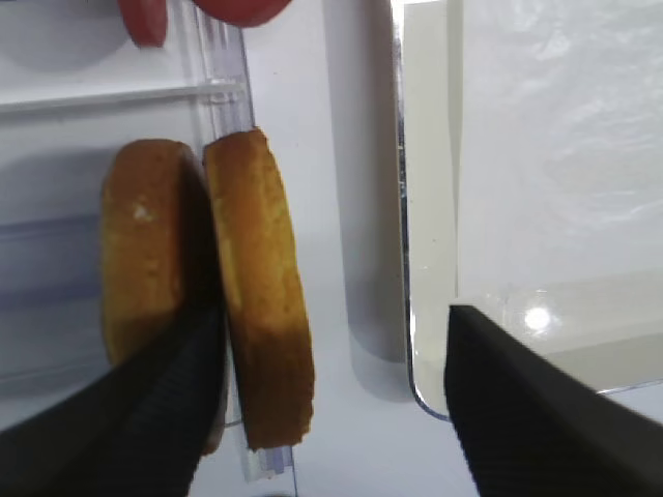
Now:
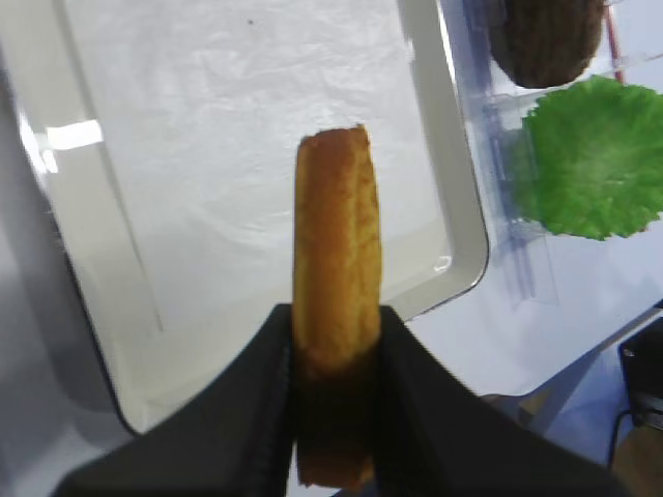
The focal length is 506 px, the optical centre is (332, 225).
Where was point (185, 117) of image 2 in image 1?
[557, 43]
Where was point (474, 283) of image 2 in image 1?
out of view
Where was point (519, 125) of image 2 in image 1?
out of view
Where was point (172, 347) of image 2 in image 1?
hidden
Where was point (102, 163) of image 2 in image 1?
[450, 86]
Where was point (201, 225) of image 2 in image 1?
[529, 182]
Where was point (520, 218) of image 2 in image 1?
out of view
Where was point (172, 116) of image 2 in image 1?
[543, 39]
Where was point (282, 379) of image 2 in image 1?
on the gripper
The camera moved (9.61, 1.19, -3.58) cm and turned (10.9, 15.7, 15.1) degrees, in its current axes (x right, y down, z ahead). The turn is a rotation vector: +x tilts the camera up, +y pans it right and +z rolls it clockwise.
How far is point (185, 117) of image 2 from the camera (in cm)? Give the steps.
In image 1: (557, 43)
Lens distortion: small
Corrected for the turn = (557, 43) rotated by (-10.9, -15.7, -15.1) degrees = (364, 125)
Shift in x = 364 − 185 = 179 px
Pixels from centre = 364 − 332 = 32 px
Depth = (focal length × move right − pixels from centre × move ahead) / shift = (506 × 9.61 − 32 × (-3.58)) / 179 = (4862.66 − (-114.56)) / 179 = 4977.22 / 179 = 27.8 cm
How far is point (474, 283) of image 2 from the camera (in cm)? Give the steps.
In image 1: out of view, so can't triangulate
Estimated depth ≈ 35.5 cm
